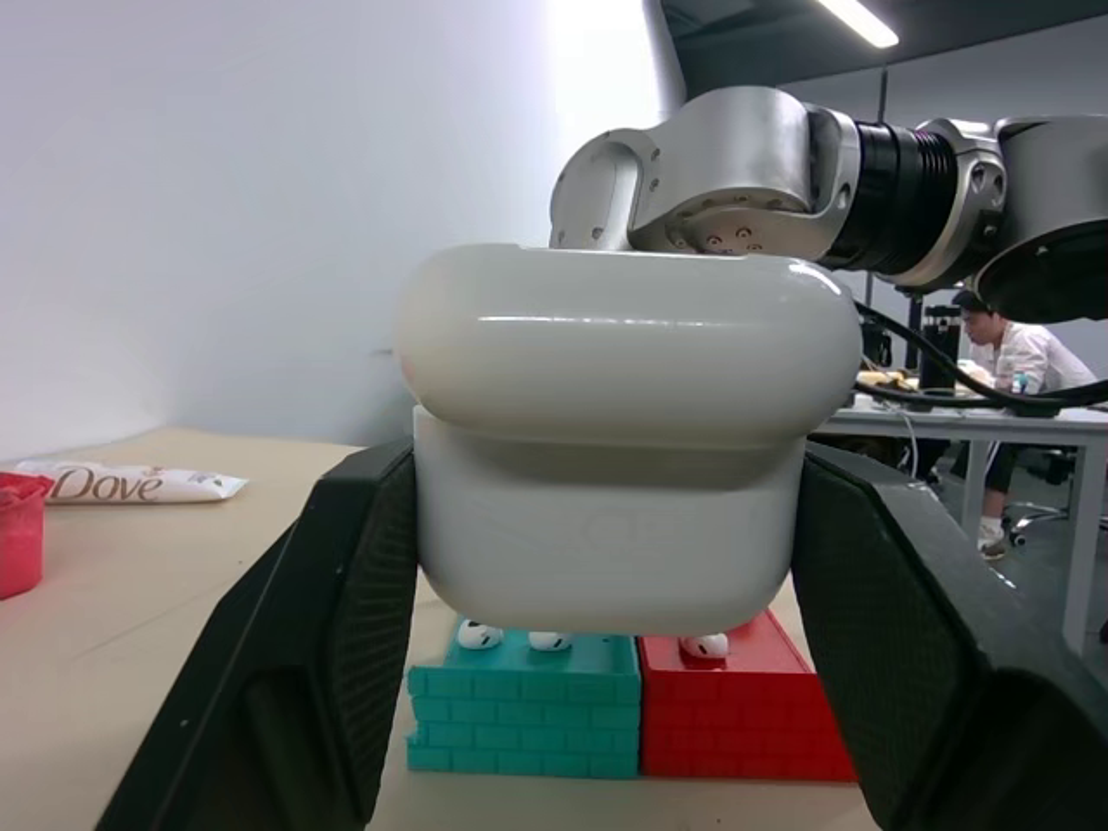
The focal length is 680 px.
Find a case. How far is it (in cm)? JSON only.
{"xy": [610, 435], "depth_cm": 7.8}
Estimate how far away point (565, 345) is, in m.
0.073
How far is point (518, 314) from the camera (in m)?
0.074
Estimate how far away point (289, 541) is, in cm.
7.0
